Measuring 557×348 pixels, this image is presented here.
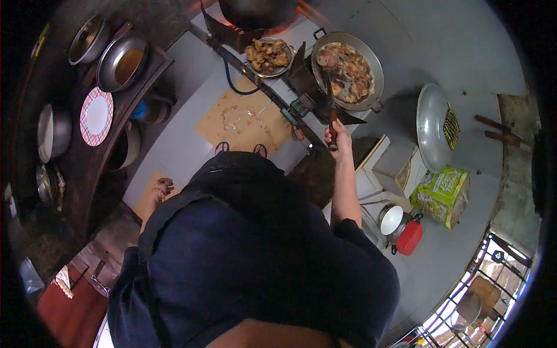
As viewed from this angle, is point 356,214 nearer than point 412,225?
Yes

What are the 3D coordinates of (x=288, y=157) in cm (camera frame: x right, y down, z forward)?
(10.6, -12.5, 135.7)

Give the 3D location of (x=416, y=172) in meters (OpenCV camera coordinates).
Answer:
(0.622, -0.007, 0.596)

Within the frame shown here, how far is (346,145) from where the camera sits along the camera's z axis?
0.446m

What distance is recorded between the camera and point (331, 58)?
27.34 inches

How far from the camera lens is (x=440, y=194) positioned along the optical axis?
0.577m

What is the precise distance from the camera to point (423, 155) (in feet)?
1.939

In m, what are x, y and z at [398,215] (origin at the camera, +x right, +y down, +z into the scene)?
(0.670, 0.223, 0.779)

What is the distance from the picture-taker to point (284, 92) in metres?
1.018

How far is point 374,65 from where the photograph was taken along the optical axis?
74.8 cm

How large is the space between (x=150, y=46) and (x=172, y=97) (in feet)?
2.310

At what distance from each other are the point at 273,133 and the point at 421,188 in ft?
3.486

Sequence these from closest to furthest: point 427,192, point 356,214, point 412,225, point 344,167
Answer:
point 356,214 < point 344,167 < point 427,192 < point 412,225

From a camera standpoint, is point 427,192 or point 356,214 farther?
point 427,192

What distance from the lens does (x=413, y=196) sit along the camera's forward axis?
77.8 centimetres

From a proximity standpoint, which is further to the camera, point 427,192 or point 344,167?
point 427,192

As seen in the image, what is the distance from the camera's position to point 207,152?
1.258 meters

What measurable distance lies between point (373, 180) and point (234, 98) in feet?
3.479

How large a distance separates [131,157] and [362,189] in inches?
60.92

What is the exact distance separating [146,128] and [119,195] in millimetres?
782

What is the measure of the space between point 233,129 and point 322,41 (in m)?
0.858

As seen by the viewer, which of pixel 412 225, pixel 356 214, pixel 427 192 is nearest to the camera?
pixel 356 214

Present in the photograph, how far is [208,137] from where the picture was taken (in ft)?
4.124
